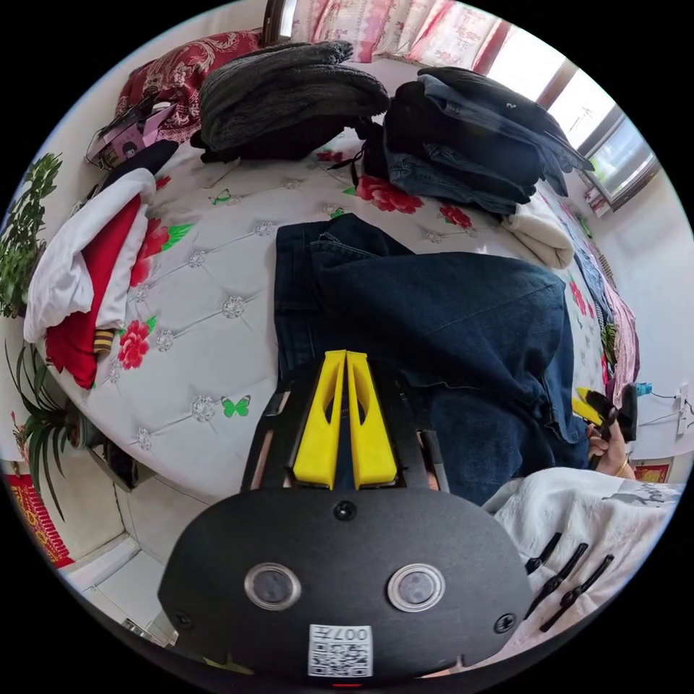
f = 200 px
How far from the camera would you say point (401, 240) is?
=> 0.328 metres or so.
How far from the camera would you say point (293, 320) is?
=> 0.254 metres or so.
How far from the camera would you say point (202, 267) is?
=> 0.261 metres or so.
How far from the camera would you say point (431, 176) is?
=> 0.328 metres or so.
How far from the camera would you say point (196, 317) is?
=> 0.245 metres or so.
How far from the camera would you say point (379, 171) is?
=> 0.349 metres or so.
